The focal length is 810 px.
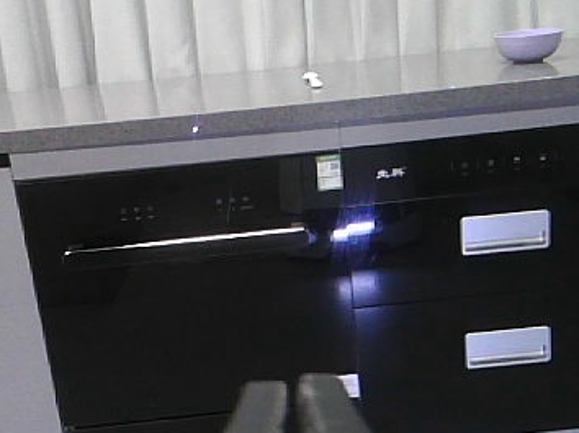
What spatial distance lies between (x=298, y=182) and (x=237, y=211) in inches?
4.80

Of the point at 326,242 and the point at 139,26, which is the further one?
the point at 139,26

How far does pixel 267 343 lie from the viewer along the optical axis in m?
1.531

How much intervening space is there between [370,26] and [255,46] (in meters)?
0.284

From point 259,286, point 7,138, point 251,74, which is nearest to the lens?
point 7,138

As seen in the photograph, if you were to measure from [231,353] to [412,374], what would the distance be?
1.168 feet

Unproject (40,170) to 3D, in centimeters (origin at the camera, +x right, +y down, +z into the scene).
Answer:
(-43.7, -8.0, 141.6)

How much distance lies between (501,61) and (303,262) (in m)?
0.605

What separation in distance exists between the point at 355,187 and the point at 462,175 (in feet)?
0.630

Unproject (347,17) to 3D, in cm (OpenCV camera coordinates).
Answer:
(14.3, -49.1, 199.2)

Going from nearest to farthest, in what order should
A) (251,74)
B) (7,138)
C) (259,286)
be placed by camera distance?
(7,138)
(259,286)
(251,74)

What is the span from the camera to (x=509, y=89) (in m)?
1.401

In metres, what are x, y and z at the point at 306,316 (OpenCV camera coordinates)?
(0.033, 0.189, 1.518)

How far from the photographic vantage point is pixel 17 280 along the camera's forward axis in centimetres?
146.7

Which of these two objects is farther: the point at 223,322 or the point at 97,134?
the point at 223,322

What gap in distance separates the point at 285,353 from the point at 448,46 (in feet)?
3.022

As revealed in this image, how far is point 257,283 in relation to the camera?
1493 millimetres

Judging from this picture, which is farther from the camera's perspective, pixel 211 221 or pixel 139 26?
pixel 139 26

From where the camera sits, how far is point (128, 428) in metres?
1.570

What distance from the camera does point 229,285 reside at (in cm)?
149.2

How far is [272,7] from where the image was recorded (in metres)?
1.952

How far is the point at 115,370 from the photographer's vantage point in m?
1.530

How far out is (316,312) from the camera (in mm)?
1516
